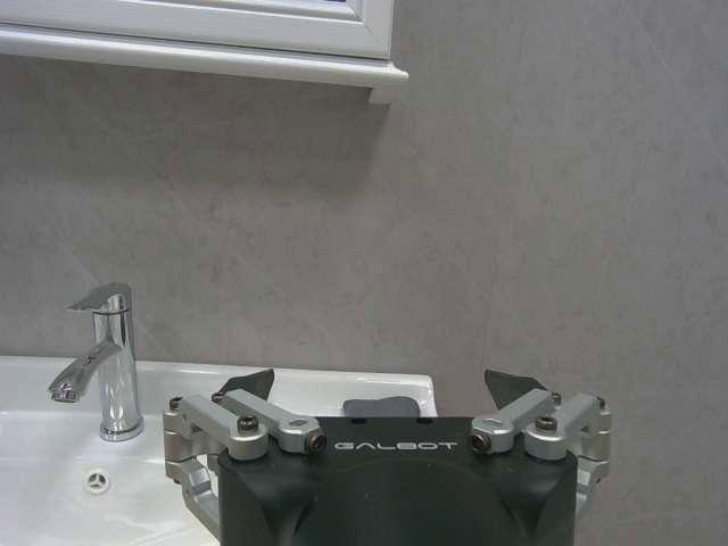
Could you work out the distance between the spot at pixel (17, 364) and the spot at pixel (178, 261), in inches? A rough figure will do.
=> Roughly 10 inches.
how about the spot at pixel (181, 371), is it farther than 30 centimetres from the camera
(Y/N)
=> Y.
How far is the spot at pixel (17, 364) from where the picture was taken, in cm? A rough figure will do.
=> Roughly 58 centimetres.
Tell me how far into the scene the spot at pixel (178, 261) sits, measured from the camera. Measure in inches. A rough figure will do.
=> Roughly 23 inches.
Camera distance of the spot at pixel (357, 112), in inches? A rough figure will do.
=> Roughly 22 inches.
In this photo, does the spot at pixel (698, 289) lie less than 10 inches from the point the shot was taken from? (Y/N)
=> N.
